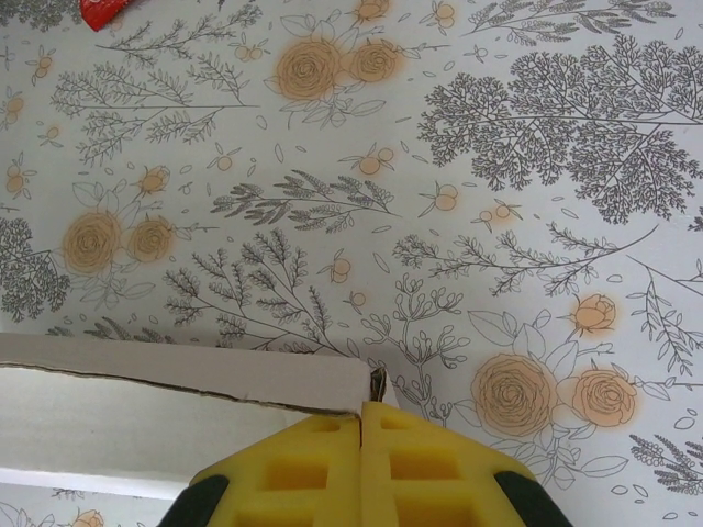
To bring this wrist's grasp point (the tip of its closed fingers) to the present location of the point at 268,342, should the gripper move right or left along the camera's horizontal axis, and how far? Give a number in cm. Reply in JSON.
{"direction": "left", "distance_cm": 4.8}

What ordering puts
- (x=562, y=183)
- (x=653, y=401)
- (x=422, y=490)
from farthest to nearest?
(x=562, y=183), (x=653, y=401), (x=422, y=490)

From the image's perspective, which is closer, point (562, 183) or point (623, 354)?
point (623, 354)

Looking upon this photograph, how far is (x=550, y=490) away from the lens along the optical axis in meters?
0.196

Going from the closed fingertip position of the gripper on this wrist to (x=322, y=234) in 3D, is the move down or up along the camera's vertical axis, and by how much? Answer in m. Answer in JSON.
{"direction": "up", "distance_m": 0.052}

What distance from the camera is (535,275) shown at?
217 millimetres

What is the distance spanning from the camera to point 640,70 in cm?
22.9

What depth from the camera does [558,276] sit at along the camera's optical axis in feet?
0.705

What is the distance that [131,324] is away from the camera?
25.0 centimetres

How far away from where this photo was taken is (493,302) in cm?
21.8

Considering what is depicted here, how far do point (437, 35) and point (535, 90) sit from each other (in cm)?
6.7

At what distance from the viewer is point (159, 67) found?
0.937 feet

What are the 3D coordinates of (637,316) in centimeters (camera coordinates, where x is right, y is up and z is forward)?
(13.6, -2.6, 20.5)

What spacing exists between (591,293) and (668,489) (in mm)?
91

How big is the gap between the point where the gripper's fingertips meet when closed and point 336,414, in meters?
0.012

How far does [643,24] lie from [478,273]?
168 mm

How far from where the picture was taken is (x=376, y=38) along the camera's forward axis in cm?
26.2

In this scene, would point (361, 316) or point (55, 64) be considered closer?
point (361, 316)

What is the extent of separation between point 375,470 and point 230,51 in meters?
0.286

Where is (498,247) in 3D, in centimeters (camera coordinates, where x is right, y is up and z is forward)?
(7.5, 0.8, 22.3)

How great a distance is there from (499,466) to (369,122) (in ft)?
0.714

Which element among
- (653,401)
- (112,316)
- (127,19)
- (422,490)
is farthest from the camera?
(127,19)

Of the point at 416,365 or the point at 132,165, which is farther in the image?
the point at 132,165

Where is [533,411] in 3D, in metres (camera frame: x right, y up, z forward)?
(0.086, -0.071, 0.204)

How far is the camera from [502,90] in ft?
0.789

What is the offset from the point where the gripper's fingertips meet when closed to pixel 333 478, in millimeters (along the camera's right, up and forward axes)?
(-4, 3, -29)

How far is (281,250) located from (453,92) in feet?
0.438
